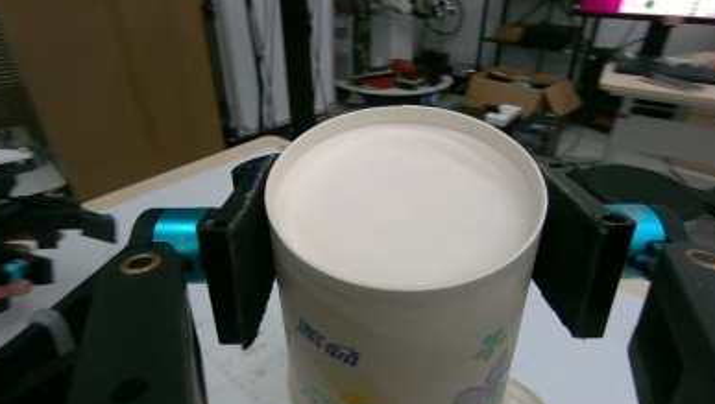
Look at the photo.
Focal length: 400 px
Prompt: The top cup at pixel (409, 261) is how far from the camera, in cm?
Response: The top cup at pixel (409, 261) sits about 7.4 cm away.

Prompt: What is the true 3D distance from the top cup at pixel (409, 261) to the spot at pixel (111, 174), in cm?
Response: roughly 209.3 cm

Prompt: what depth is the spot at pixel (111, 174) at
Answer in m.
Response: That's 1.834 m.

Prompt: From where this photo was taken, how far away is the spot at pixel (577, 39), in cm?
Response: The spot at pixel (577, 39) sits about 276.4 cm away.

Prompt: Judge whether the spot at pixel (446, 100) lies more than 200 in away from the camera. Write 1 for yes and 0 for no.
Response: 0

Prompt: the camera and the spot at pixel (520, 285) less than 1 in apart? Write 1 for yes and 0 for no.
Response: 0

